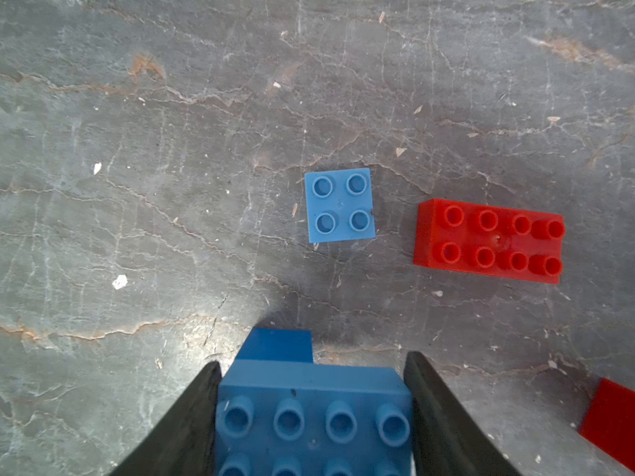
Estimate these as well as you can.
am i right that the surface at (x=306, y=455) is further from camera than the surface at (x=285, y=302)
no

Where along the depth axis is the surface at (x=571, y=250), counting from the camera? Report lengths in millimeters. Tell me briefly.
It's roughly 153 millimetres from the lens.

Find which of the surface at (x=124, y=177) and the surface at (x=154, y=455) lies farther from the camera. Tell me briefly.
The farther one is the surface at (x=124, y=177).

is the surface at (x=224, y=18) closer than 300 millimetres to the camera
yes

